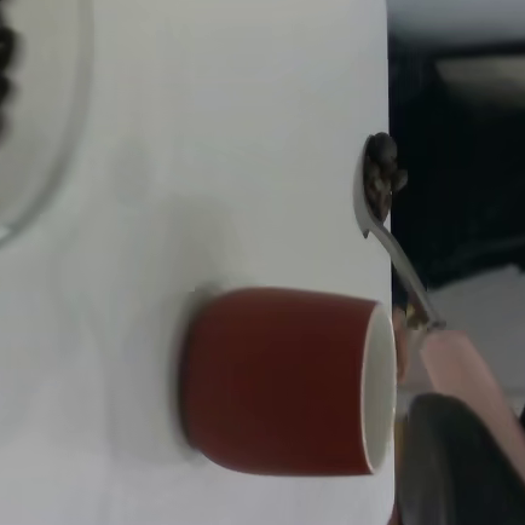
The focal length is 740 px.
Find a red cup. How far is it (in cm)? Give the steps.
Position in the image: (289, 369)
Endpoints: (288, 290), (288, 474)
Size in pixels = 474 - 290 = 184 px
Physical size ~ 8.6 cm
Depth = focal length * physical size / size in pixels = 740 * 8.6 / 184 = 34.6 cm
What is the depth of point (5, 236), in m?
0.24
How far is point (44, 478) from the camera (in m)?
0.26
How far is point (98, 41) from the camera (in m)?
0.29
